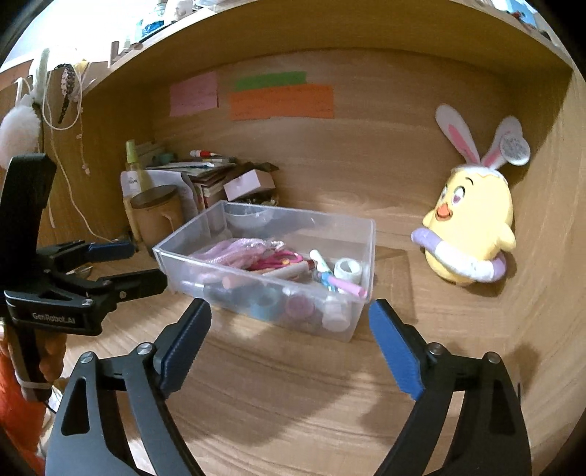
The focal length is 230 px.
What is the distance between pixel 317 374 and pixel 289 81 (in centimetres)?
44.1

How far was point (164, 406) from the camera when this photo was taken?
0.155 ft

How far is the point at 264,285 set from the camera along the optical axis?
0.214 metres

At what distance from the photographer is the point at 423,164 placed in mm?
327

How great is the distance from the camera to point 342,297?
18.7 cm

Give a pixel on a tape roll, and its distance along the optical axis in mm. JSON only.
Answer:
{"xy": [346, 269], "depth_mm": 300}

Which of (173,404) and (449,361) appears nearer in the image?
(449,361)

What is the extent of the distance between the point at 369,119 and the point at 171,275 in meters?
0.390

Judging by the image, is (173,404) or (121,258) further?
(121,258)

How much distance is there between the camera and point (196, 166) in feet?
1.205

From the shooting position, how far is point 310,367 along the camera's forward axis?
0.658 ft

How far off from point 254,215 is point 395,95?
31.7 centimetres

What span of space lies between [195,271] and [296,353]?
144 mm

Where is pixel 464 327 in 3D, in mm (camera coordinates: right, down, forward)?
(225, 107, 209)

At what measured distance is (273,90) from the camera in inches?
13.74

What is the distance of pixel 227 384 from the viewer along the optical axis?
183 millimetres

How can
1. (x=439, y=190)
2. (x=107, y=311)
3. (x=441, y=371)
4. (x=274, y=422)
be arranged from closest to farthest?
(x=441, y=371)
(x=107, y=311)
(x=274, y=422)
(x=439, y=190)

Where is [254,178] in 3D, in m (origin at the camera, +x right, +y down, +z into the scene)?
(-0.060, -0.112, 0.379)
